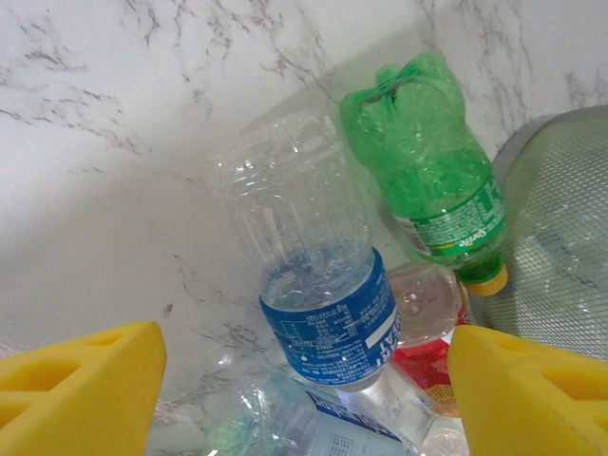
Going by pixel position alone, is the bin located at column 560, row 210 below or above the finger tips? The bin located at column 560, row 210 appears above the finger tips in the frame.
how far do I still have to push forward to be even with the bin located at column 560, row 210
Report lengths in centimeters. Around 14.4 centimeters to go.
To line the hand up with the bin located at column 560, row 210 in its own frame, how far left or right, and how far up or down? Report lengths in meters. Go 0.161 meters to the right and 0.034 meters down.
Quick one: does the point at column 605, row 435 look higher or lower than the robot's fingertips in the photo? The point at column 605, row 435 is lower in the photo.
